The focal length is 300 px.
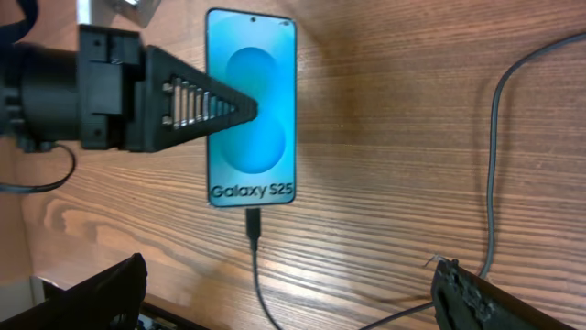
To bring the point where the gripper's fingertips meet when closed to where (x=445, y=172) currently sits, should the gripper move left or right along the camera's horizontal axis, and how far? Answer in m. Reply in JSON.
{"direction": "right", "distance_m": 0.131}

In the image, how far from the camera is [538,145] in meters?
0.216

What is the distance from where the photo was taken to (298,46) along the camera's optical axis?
299 millimetres

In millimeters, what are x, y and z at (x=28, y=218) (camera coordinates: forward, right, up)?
(711, -632, -132)

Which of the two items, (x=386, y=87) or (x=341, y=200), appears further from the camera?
(x=341, y=200)

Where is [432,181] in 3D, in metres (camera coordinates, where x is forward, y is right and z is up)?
(0.255, 0.123, -0.015)

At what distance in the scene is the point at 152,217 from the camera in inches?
18.09

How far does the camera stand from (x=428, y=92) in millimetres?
247

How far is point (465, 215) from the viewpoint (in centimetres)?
24.6

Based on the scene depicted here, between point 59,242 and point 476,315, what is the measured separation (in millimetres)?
806

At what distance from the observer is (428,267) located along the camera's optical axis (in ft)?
0.876

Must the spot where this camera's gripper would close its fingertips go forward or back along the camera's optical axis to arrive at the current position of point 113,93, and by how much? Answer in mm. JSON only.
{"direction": "forward", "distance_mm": 68}

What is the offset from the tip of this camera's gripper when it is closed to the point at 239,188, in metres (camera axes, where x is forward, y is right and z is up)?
(0.130, -0.038, 0.017)

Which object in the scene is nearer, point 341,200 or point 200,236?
point 341,200

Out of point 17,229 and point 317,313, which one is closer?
point 317,313

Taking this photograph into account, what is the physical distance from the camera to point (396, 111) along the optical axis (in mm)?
262

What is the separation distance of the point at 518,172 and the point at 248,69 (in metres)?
0.220

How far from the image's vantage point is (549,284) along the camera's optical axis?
22.5cm

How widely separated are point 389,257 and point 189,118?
0.219 m

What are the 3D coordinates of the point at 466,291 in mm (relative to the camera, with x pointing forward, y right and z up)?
(77, 46, -33)

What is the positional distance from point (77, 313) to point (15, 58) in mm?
166

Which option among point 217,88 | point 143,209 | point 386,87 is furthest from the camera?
point 143,209

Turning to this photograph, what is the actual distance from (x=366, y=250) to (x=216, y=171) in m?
0.170

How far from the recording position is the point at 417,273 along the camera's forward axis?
272 millimetres

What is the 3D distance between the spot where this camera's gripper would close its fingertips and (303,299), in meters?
0.273

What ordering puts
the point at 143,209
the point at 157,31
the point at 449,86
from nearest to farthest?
the point at 449,86
the point at 157,31
the point at 143,209

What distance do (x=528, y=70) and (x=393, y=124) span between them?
0.101 meters
